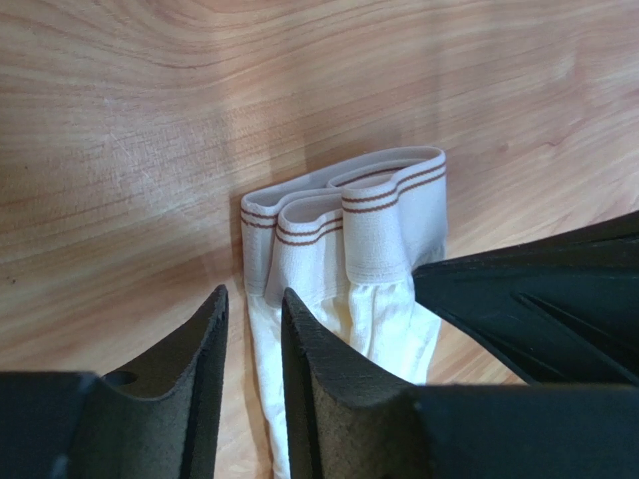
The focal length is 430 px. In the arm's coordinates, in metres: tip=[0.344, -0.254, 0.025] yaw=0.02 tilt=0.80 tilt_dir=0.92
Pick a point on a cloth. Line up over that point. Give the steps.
Cloth: pixel (343, 227)
Going straight down, the gripper lands at: (237, 288)
Offset right in the image ≈ 0.027 m
Offset up in the image ≈ 0.024 m
Image right, in the arm's axes = (cos(yaw), sin(yaw)) = (cos(0.02), sin(0.02)) = (1.000, 0.020)
Image up, in the arm's axes = (-sin(yaw), cos(yaw)) = (-0.020, 1.000)
Move = offset right * image right + offset up * image up = 0.027 * (1.000, 0.020) + 0.024 * (-0.020, 1.000) = (0.027, 0.025) m
Target = tip + move = (0.344, -0.254) + (0.027, 0.025) = (0.371, -0.229) m
Length of the move = sqrt(0.027^2 + 0.025^2) = 0.037 m
Lined up before the move (within 0.02 m)? 0.037 >= 0.02, so no
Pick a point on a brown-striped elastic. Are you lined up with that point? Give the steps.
Brown-striped elastic: pixel (346, 200)
Going straight down, the gripper lands at: (237, 288)
Offset right in the image ≈ 0.027 m
Offset up in the image ≈ 0.033 m
Image right, in the arm's axes = (cos(yaw), sin(yaw)) = (cos(0.02), sin(0.02)) = (1.000, 0.020)
Image up, in the arm's axes = (-sin(yaw), cos(yaw)) = (-0.020, 1.000)
Move = offset right * image right + offset up * image up = 0.027 * (1.000, 0.020) + 0.033 * (-0.020, 1.000) = (0.026, 0.034) m
Target = tip + move = (0.344, -0.254) + (0.026, 0.034) = (0.370, -0.220) m
Length of the move = sqrt(0.026^2 + 0.034^2) = 0.043 m
Lined up (within 0.02 m)? 0.043 >= 0.02, so no
